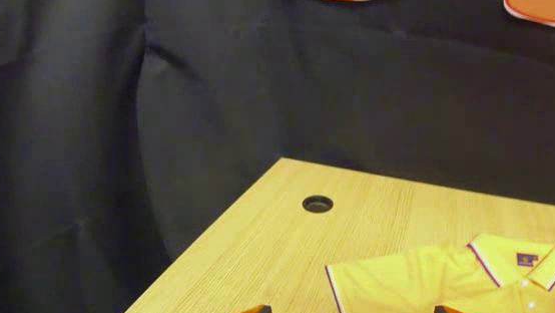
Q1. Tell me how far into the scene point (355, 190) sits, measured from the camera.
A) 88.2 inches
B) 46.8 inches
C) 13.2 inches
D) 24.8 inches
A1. D

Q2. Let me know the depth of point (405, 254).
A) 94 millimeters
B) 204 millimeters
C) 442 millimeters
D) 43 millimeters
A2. C

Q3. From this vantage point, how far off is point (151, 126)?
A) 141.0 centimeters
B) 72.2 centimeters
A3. B

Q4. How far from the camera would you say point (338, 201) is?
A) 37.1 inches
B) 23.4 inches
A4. B

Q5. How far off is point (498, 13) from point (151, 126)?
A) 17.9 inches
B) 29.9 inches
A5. B

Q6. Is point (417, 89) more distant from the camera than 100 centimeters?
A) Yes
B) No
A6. B

